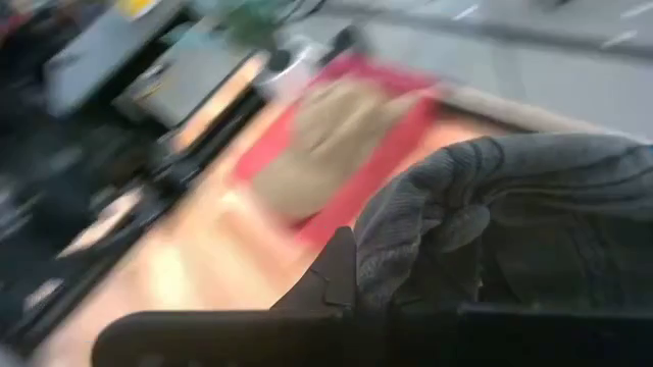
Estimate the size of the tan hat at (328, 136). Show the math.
True size ≈ 19.8 cm
Edges: (270, 208), (374, 82)
Size in pixels = √((374 - 270)² + (208 - 82)²) = 163 px
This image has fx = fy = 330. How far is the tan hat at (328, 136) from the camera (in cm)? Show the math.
Depth = focal length · true size / size in pixels = 330 · 19.8 / 163 = 40.1 cm
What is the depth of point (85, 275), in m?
0.619
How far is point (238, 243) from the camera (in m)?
0.501
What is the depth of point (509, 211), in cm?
11.7
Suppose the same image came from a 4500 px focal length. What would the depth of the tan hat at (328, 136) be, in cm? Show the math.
Depth = focal length · true size / size in pixels = 4500 · 19.8 / 163 = 546.6 cm
